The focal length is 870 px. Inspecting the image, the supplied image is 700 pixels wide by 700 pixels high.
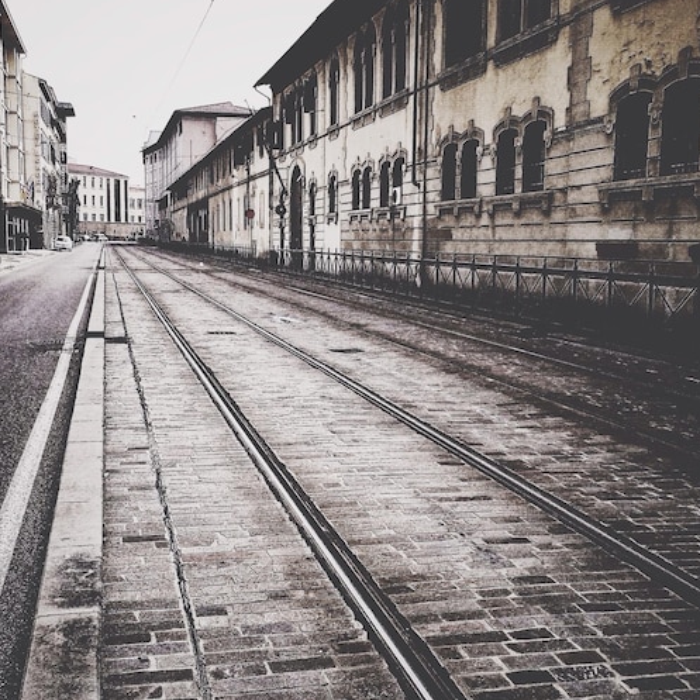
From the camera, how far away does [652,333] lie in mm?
14466

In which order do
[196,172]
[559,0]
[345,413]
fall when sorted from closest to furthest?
[345,413] < [559,0] < [196,172]

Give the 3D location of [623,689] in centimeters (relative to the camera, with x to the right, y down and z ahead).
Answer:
(99, 124, 321)

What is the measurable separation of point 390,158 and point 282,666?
26468 millimetres

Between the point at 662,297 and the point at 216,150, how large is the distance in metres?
54.8

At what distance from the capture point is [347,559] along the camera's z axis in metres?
4.38

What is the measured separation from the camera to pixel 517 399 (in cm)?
904

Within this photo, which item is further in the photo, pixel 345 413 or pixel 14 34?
pixel 14 34

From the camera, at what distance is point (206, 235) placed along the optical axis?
247ft

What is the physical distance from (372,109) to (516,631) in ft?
93.1

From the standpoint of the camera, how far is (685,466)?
6.47 meters

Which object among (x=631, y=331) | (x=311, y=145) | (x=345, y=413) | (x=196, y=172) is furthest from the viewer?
(x=196, y=172)

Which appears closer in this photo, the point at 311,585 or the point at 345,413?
the point at 311,585

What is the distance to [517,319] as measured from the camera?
17.7m

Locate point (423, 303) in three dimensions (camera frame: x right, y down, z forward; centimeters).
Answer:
(180, -115, 2157)

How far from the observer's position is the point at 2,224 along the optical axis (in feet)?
189

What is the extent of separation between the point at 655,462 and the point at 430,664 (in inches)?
150

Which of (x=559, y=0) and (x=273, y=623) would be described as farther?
(x=559, y=0)

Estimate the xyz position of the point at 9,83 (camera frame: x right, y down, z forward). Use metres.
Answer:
(-24.79, -19.36, 62.58)

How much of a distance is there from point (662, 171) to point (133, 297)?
12.9m

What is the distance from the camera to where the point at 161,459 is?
6.27 metres

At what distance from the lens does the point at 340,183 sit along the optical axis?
34.5 metres

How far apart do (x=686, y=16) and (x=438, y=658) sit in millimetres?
13999
